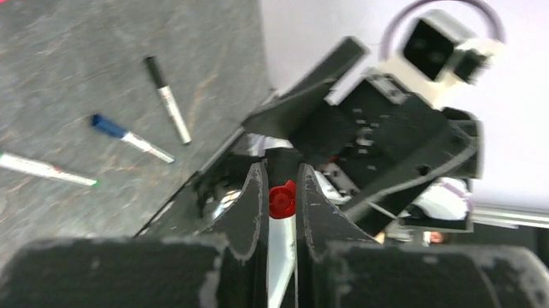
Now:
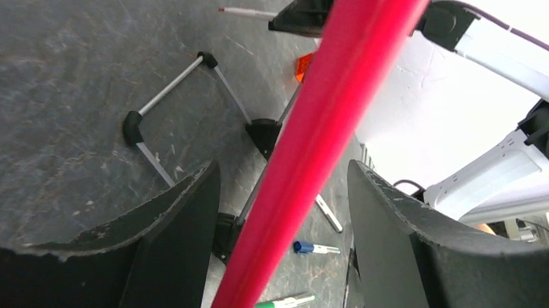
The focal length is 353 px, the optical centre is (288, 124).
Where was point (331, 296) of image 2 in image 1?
[136, 199]
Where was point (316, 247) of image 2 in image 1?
[132, 136]
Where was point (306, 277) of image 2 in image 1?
[99, 161]
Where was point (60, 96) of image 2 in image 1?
out of view
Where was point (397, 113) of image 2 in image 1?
hidden
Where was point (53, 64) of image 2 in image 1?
out of view
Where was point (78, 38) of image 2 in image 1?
out of view
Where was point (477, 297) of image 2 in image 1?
on the gripper
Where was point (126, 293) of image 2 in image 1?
on the gripper
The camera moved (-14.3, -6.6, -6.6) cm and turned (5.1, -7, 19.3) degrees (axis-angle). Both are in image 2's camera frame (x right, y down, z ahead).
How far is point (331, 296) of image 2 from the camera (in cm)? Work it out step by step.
Same point in image 1: (136, 199)
Lens distortion: small
With the camera's turn undone = (136, 199) rotated by (-5.1, 7, -19.3) degrees = (218, 267)
Shift in x = 218 - 331 = -113 px
Pixels from centre = 218 - 288 = -70 px
Depth = (focal length · move right - pixels from centre · move ahead) / shift = (353 · (-14.3) - (-70) · (-6.6)) / (-113) = (-5047.9 - 462) / (-113) = -5509.9 / (-113) = 48.8 cm
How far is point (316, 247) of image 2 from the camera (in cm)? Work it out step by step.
Same point in image 1: (132, 136)
Lens distortion: small
With the camera's turn undone = (132, 136) rotated by (-5.1, 7, -19.3) degrees = (196, 208)
Shift in x = 196 - 316 = -120 px
Pixels from centre = 196 - 288 = -92 px
Depth = (focal length · move right - pixels from centre · move ahead) / shift = (353 · (-14.3) - (-92) · (-6.6)) / (-120) = (-5047.9 - 607.2) / (-120) = -5655.1 / (-120) = 47.1 cm
